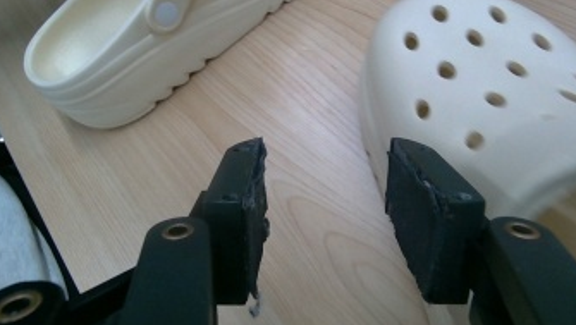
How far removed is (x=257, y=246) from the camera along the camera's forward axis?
8.5 centimetres

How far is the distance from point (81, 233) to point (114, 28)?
5.78 inches

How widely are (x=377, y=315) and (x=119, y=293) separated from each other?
0.143 m

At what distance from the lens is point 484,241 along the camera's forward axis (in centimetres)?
6.9

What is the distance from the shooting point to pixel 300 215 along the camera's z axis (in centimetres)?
20.9

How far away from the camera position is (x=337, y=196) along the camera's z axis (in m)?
0.208

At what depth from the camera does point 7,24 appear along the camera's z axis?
1.188 ft

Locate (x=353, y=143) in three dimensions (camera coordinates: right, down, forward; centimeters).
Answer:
(3.9, -1.1, 21.9)

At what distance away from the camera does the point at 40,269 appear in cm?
23.3

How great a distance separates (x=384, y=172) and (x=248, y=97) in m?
0.111

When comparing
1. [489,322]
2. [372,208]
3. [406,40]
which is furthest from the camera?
[372,208]

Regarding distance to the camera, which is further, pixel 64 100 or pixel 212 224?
pixel 64 100

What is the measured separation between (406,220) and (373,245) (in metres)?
0.114

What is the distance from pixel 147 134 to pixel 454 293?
0.763 feet

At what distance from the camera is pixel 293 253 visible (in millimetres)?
202

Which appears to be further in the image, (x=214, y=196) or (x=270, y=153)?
(x=270, y=153)

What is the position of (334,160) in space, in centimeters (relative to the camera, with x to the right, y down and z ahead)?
(2.7, -0.1, 21.8)

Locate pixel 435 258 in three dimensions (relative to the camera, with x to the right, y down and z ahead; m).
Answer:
(0.029, 0.019, 0.072)

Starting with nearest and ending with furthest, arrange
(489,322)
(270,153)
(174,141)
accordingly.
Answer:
(489,322) → (270,153) → (174,141)

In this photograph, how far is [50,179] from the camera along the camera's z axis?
267 mm

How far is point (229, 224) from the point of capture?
0.247ft

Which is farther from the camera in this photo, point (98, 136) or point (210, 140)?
point (98, 136)

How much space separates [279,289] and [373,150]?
88mm
